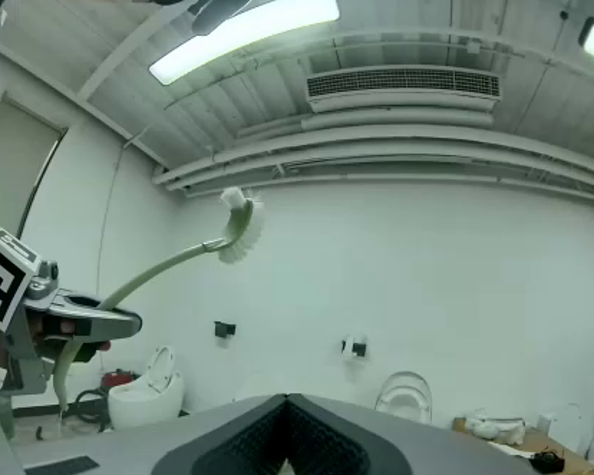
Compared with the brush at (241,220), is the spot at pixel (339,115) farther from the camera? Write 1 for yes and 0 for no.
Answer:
1
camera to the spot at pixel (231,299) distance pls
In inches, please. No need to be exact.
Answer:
about 74 in
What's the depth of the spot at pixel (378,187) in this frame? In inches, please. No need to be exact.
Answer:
about 74 in
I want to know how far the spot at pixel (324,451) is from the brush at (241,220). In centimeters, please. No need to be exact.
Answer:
about 30 cm
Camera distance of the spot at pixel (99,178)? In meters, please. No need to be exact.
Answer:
about 1.68 m
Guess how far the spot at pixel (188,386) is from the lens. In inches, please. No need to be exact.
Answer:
about 64 in
